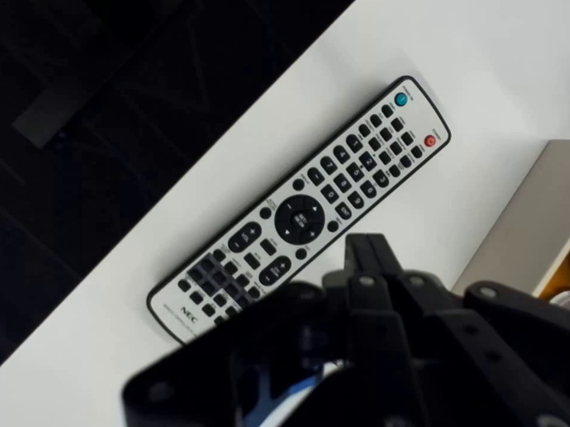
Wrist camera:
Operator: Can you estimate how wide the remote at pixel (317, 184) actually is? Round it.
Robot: ~2 inches.
